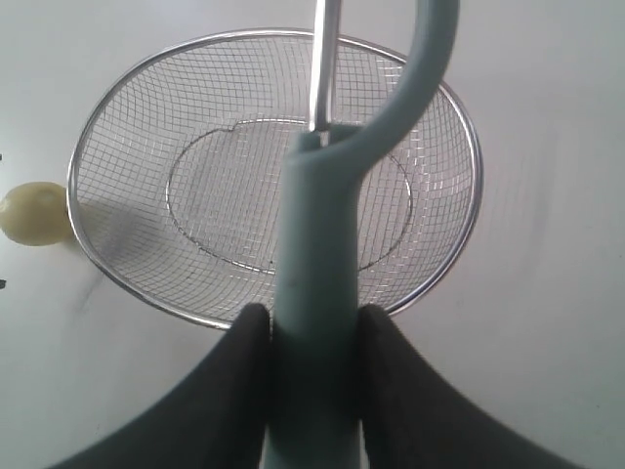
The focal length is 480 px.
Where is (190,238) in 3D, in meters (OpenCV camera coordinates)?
(-0.101, 0.020, 0.404)

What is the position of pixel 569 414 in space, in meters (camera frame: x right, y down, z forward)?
(0.153, 0.118, 0.287)

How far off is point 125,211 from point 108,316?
89 millimetres

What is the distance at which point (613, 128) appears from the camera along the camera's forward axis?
325mm

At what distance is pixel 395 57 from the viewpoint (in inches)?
12.51

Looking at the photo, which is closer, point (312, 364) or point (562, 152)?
point (312, 364)

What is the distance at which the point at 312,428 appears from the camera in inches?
3.92

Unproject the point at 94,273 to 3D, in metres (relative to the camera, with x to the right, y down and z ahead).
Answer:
(-0.191, 0.052, 0.427)

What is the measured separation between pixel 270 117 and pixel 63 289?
239 mm

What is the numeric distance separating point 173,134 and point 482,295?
287mm

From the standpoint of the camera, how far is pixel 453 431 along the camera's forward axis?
68 millimetres

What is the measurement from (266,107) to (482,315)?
0.236 meters

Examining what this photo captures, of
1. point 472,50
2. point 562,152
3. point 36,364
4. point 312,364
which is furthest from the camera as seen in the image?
point 36,364

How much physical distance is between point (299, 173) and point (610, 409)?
0.918 ft

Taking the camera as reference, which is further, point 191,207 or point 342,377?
point 191,207

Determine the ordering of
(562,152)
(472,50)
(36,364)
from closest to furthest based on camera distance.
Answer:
(562,152) < (472,50) < (36,364)

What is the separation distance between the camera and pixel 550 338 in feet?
0.991

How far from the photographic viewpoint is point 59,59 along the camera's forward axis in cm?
53.0

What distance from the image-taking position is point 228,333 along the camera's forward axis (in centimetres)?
9.9

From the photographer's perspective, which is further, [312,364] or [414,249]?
[414,249]

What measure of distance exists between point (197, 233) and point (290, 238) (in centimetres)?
31.4

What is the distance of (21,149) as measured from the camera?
0.505 metres

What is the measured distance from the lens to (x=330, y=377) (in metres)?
0.101
